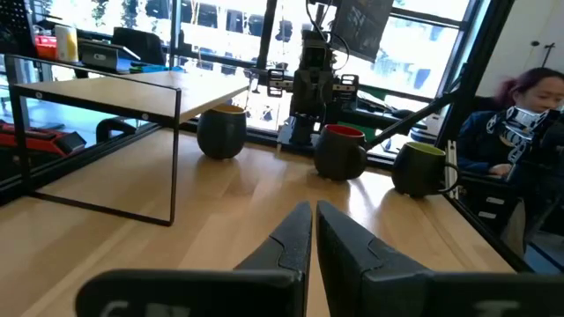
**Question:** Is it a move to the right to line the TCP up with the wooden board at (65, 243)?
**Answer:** no

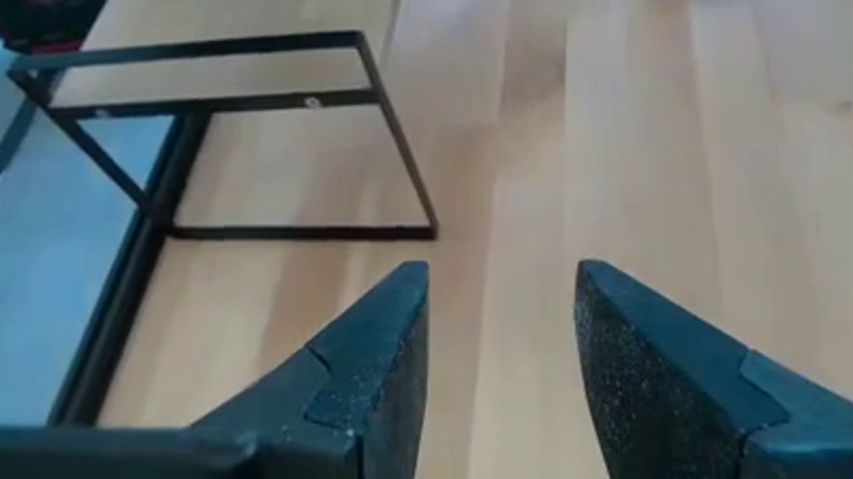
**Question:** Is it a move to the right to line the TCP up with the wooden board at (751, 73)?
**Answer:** yes

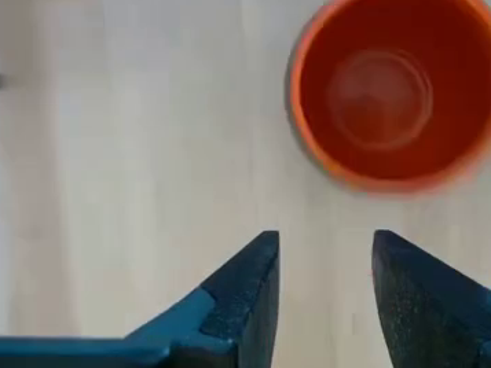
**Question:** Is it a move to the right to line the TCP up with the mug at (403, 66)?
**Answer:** yes

